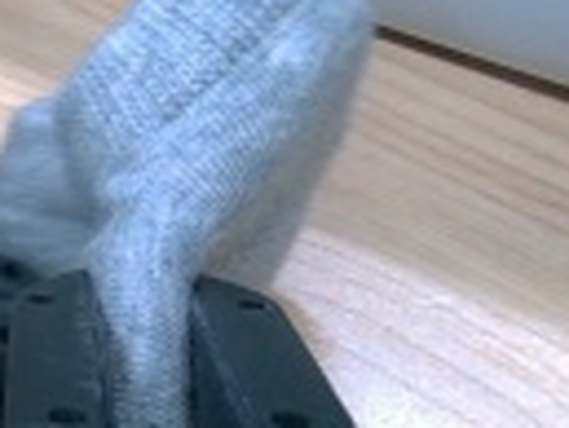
the sock at 209,77 depth from viewpoint ... 9.7 centimeters.
pixel 496,28 depth from viewpoint ... 18.7 centimeters.
pixel 385,258 depth from viewpoint ... 16.8 centimeters.
pixel 297,196 depth from viewpoint ... 11.0 centimeters.
pixel 474,416 depth from viewpoint ... 14.8 centimeters.
